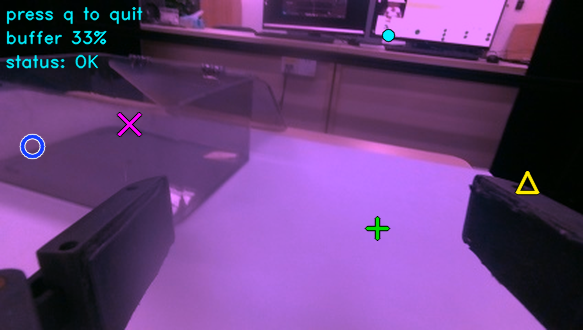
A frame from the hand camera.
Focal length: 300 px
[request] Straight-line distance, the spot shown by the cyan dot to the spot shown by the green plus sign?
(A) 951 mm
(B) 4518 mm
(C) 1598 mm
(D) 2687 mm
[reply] (C) 1598 mm
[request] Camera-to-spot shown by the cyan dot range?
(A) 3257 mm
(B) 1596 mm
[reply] (B) 1596 mm
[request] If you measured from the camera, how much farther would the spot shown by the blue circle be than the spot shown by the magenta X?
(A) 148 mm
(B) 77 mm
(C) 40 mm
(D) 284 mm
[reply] (C) 40 mm
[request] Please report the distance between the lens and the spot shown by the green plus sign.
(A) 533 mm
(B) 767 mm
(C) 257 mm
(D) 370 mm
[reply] (C) 257 mm
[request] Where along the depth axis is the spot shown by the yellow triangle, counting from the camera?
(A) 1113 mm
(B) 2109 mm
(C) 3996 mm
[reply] (A) 1113 mm
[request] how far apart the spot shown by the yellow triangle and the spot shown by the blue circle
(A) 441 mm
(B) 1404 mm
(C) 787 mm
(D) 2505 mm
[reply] (B) 1404 mm
